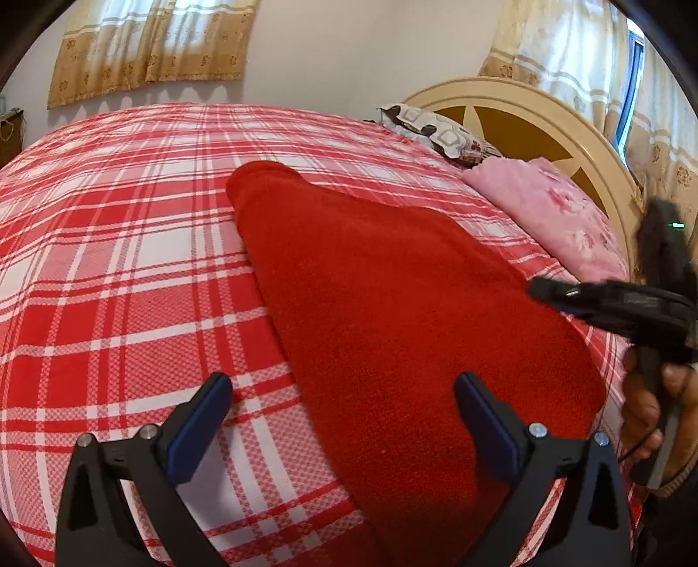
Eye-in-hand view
What's the as-the-crow-flies distance from the patterned pillow near (x=436, y=129) to the pink floral blanket near (x=554, y=214)? (Unit: centimetres)
=> 61.4
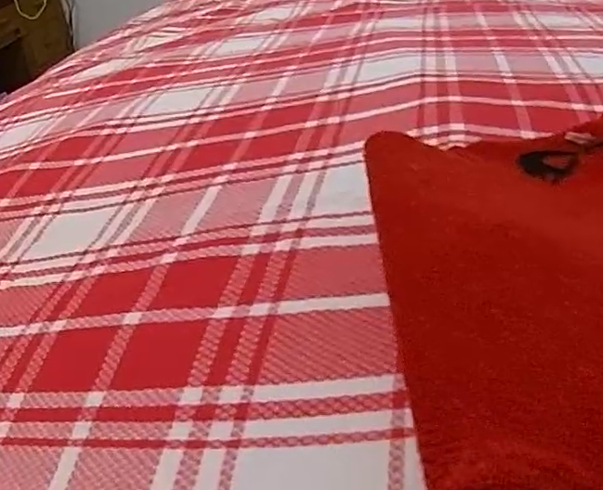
What's the as-the-crow-flies distance from the spot at pixel (x=57, y=309) to the plaid bedspread near (x=106, y=282)? (Unit: centimetres)
=> 2.6
